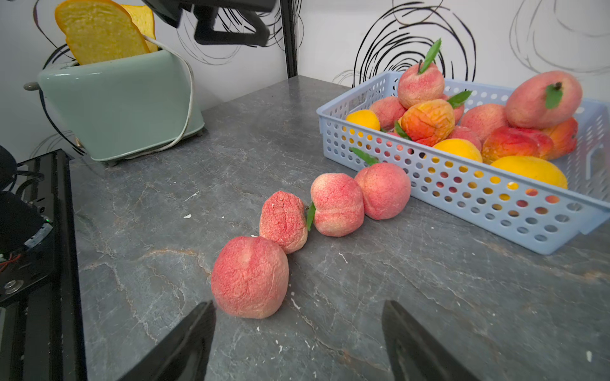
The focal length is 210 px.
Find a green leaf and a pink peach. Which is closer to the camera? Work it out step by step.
Green leaf: pixel (456, 99), depth ≈ 36.6 cm
Pink peach: pixel (282, 225), depth ≈ 23.7 cm
Compare the depths: 23.7 < 36.6
Closer: pink peach
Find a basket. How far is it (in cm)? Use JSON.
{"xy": [534, 213], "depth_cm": 21.6}
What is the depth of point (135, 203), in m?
0.354
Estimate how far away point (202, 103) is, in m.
0.680
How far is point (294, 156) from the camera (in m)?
0.418
